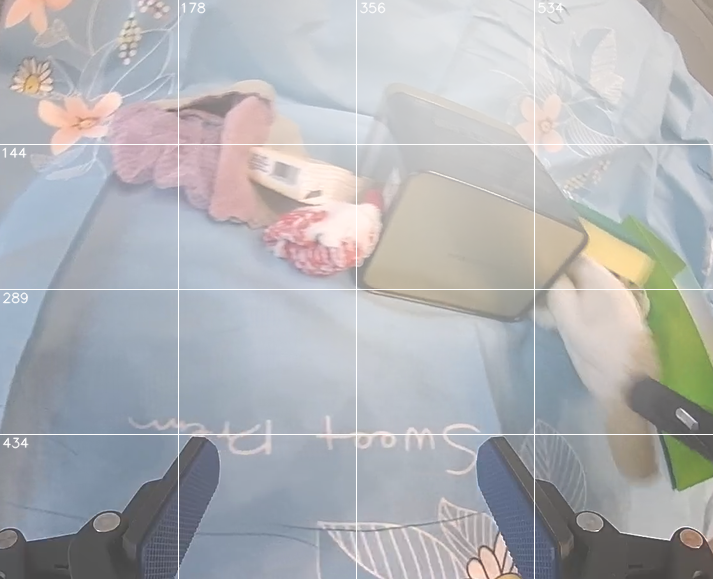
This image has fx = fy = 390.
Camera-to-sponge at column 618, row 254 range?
around 25.5 centimetres
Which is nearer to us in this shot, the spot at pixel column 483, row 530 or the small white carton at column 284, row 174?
the spot at pixel column 483, row 530
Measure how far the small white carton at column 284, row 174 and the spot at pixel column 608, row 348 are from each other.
around 21.4 centimetres
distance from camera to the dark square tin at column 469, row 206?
around 19.7 centimetres
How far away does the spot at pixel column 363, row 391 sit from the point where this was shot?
around 19.6 centimetres
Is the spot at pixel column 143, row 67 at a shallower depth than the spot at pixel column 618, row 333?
no
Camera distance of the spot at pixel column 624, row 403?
around 17.5 centimetres
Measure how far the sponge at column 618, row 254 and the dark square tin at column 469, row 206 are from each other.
around 15.6 centimetres
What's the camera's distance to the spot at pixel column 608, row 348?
around 19.1 centimetres
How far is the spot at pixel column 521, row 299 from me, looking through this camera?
around 25.0 centimetres
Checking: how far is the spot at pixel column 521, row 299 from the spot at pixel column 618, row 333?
around 7.4 centimetres
